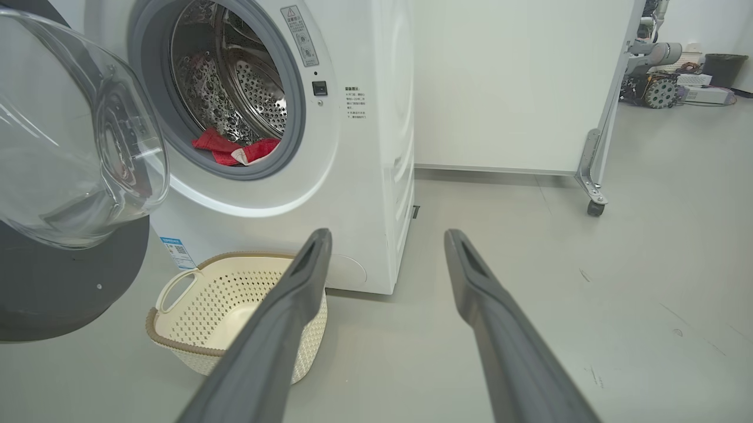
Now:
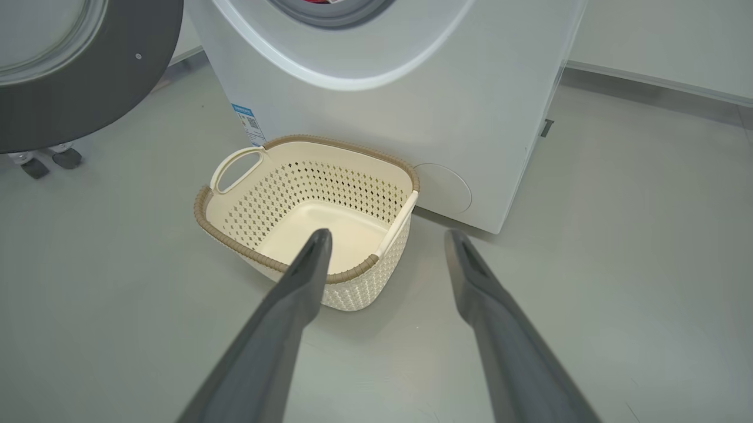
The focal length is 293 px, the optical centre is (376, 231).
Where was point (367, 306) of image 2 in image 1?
[303, 378]
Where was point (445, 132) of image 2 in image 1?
[336, 234]
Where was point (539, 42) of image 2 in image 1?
[371, 181]
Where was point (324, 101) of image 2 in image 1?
[245, 226]
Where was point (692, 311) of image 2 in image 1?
[529, 315]
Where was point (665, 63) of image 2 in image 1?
[478, 159]
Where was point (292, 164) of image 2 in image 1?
[222, 277]
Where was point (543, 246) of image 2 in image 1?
[427, 296]
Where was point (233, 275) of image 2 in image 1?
[178, 385]
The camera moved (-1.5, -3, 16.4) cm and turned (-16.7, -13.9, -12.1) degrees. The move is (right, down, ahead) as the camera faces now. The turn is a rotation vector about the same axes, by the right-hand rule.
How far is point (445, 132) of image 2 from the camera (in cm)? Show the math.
In image 1: (336, 234)
Lens distortion: small
Corrected for the turn = (336, 234) rotated by (16.7, 13.9, 12.1) degrees = (417, 145)
Shift in x = 417 - 445 = -28 px
Pixels from centre = 417 - 376 = 41 px
Depth = (focal length * move right - pixels from centre * move ahead) / shift = (293 * (-1.5) - 41 * 16.4) / (-28) = (-439.5 - 672.4) / (-28) = -1111.9 / (-28) = 39.7 cm
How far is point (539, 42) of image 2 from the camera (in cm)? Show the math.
In image 1: (371, 181)
Lens distortion: small
Corrected for the turn = (371, 181) rotated by (16.7, 13.9, 12.1) degrees = (469, 91)
Shift in x = 469 - 539 = -70 px
Pixels from centre = 469 - 376 = 93 px
Depth = (focal length * move right - pixels from centre * move ahead) / shift = (293 * (-1.5) - 93 * 16.4) / (-70) = (-439.5 - 1525.2) / (-70) = -1964.7 / (-70) = 28.1 cm
